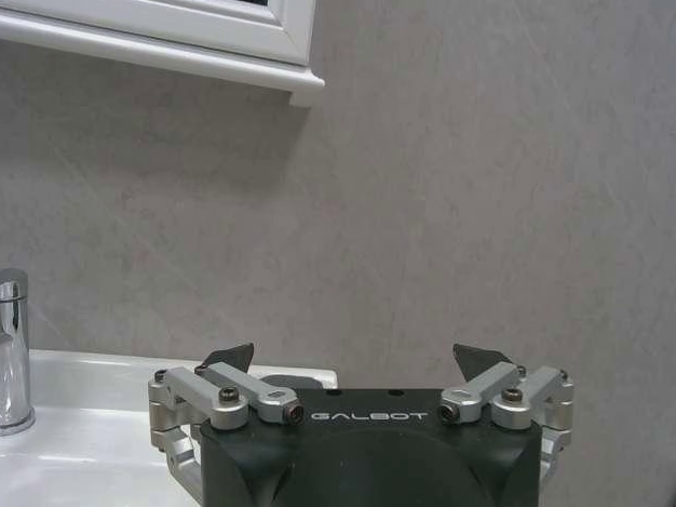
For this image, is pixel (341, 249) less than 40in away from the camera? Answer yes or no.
yes

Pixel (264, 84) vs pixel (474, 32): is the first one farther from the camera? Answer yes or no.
no

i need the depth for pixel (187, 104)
roughly 20.0in

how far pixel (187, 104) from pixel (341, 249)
roughly 10.4in

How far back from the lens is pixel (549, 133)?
roughly 22.6in

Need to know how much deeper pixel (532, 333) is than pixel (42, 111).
roughly 5.7in

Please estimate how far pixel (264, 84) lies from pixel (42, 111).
roughly 11.1in

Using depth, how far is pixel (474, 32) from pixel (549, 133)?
roughly 6.6in

